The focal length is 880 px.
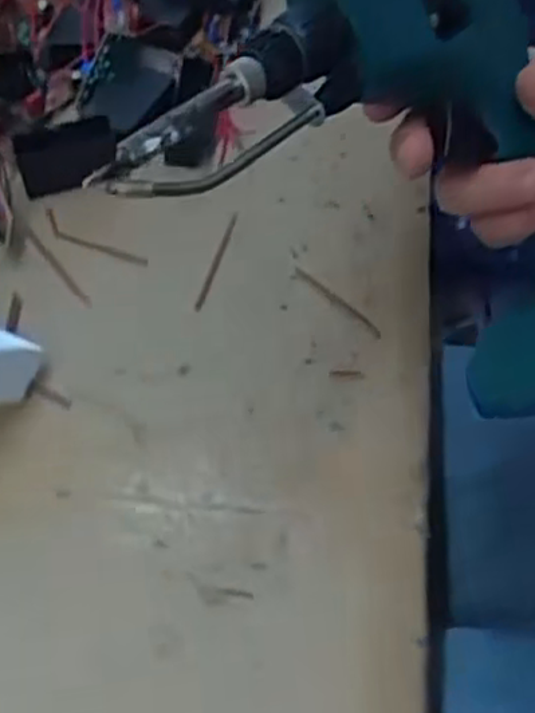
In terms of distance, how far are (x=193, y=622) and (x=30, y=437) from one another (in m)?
0.107

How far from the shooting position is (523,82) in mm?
310

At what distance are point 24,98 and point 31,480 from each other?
8.04 inches

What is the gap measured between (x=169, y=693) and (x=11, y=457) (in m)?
0.119

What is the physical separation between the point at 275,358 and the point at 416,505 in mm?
93

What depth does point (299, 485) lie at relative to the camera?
1.201 ft

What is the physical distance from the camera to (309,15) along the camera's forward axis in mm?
277

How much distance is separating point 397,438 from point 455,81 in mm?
149

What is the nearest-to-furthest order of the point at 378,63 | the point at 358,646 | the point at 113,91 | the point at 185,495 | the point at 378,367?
the point at 378,63 < the point at 358,646 < the point at 185,495 < the point at 378,367 < the point at 113,91

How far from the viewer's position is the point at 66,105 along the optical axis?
1.559 ft

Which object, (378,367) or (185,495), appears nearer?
(185,495)

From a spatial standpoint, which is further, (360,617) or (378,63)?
(360,617)

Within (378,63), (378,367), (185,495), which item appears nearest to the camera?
(378,63)

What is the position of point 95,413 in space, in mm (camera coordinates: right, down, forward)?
(-74, 25, 382)

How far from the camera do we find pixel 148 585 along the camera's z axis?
34.2 centimetres

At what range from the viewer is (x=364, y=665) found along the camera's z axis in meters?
0.326

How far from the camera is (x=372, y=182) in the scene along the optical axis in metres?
0.458

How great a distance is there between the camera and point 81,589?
13.41 inches

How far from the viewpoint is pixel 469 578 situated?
1.927ft

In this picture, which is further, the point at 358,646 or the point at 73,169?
the point at 73,169

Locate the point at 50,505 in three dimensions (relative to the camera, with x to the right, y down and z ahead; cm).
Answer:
(-8.9, 6.1, 35.9)

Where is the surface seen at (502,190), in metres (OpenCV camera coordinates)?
(0.085, -0.060, 0.319)

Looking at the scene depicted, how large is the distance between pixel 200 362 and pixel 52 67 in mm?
204
